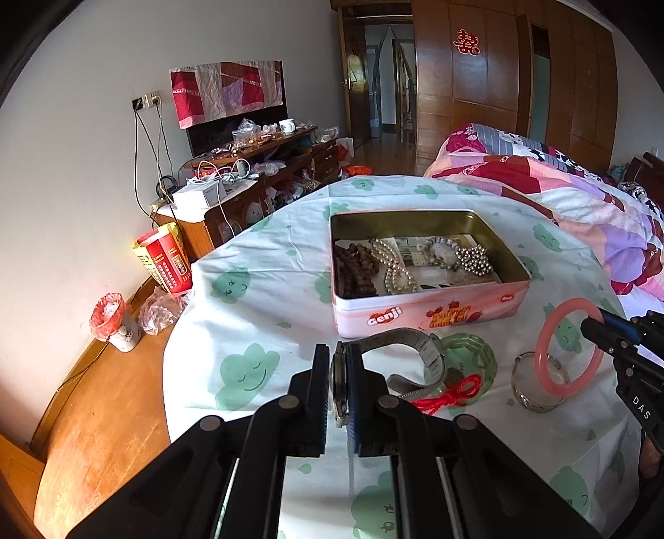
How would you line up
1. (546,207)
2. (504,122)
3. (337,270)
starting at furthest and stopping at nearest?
(504,122)
(546,207)
(337,270)

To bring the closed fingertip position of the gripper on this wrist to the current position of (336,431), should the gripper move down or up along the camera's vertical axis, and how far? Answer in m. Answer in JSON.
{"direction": "down", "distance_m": 0.065}

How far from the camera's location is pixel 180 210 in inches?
39.45

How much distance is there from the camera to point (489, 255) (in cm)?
28.3

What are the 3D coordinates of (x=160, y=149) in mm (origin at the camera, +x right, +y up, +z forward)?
(-931, 728, 984)

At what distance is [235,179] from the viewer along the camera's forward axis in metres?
1.134

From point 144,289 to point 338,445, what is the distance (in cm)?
144.4

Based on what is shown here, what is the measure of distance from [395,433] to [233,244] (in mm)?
340

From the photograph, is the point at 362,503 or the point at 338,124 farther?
the point at 338,124

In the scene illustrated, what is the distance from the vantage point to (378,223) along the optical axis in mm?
317

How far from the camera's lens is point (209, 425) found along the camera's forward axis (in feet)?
0.204

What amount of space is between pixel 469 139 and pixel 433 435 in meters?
1.482

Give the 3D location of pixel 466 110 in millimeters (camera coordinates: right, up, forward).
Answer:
(1480, 1970, 2075)

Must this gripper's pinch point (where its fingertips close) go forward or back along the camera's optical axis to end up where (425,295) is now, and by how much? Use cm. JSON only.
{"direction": "forward", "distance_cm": 6.6}

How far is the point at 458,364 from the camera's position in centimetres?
19.5

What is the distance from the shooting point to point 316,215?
386 millimetres

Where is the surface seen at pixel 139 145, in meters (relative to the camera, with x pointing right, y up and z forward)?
(-0.990, 0.711, 0.863)

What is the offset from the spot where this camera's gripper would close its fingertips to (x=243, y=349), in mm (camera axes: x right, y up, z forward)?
(-78, -20, 75)

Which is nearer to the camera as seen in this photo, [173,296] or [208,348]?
[208,348]

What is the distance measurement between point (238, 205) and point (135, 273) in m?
0.708

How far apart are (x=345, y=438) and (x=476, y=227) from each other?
30.2 cm

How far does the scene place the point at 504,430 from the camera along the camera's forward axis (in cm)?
14.1

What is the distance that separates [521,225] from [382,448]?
1.442ft

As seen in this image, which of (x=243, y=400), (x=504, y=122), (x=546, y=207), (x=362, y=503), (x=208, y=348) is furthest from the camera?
(x=504, y=122)

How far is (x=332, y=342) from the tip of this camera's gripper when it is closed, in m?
0.091

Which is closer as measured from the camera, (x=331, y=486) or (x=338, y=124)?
(x=331, y=486)

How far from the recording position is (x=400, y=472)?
50 mm
